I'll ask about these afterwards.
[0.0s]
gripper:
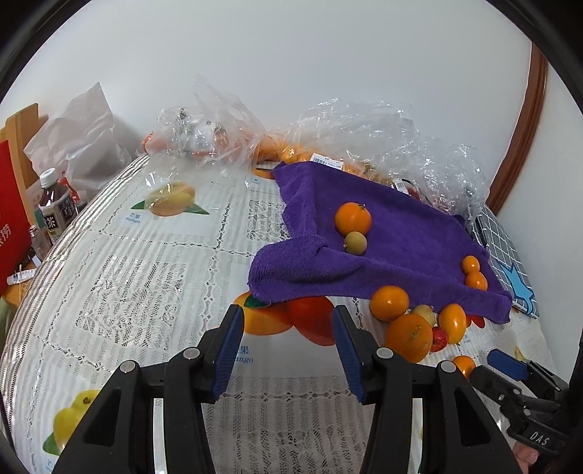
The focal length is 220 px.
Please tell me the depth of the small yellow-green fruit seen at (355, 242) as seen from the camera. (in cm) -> About 22 cm
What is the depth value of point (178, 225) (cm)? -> About 20 cm
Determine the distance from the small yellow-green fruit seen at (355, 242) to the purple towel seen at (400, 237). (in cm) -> About 12 cm
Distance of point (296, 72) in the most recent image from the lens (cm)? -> About 34 cm
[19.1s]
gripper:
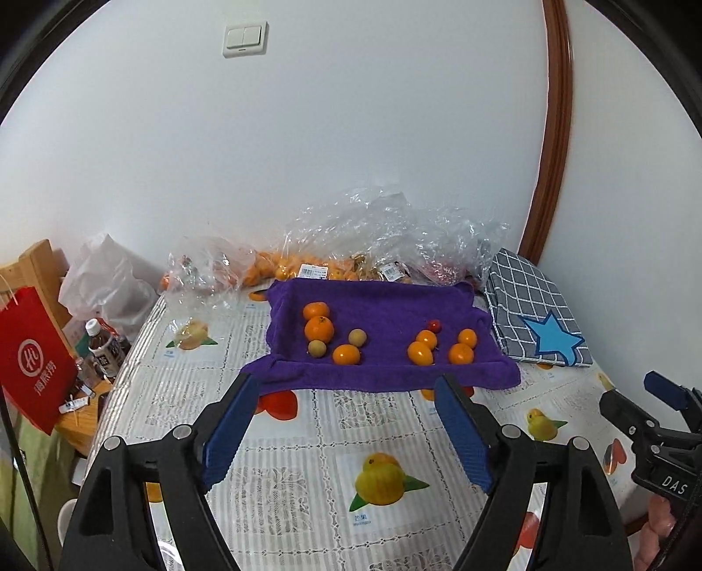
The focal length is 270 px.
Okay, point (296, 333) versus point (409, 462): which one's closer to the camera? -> Point (409, 462)
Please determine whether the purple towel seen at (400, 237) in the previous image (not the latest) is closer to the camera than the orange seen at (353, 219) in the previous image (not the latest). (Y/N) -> N
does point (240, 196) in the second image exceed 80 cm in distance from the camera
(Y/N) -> N
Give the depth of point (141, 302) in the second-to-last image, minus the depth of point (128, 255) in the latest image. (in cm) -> -40 cm
